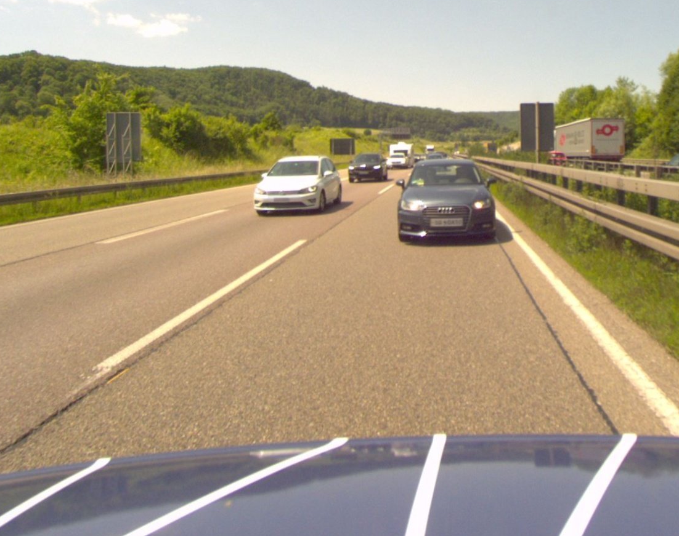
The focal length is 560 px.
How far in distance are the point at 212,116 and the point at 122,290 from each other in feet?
131

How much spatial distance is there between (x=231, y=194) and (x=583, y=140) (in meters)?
28.7

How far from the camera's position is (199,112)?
41.9m

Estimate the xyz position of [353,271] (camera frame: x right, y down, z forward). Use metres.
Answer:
(0.27, 0.02, 8.23)

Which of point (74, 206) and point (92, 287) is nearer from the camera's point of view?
point (92, 287)

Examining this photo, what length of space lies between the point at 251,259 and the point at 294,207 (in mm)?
5425

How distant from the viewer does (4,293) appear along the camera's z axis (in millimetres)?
8472

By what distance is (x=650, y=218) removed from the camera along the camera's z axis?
6563mm

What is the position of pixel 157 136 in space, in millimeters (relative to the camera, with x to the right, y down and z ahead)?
(-12109, -9161, 40255)

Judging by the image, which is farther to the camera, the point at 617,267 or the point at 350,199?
the point at 350,199

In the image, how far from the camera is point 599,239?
750 centimetres

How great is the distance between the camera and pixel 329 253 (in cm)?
976

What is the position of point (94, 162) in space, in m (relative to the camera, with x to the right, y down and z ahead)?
(-11.72, -5.43, 29.70)

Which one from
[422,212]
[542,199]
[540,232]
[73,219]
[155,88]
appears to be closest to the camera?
[422,212]

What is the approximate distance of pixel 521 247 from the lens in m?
9.23

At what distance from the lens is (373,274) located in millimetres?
7979

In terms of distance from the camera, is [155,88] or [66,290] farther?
[155,88]

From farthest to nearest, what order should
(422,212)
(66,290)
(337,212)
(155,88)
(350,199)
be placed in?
1. (155,88)
2. (350,199)
3. (337,212)
4. (422,212)
5. (66,290)

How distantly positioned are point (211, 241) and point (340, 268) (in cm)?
443

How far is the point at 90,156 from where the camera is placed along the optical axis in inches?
1198

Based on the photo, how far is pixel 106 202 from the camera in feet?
69.3

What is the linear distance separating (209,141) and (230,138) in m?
4.46

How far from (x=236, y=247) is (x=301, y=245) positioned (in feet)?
4.05
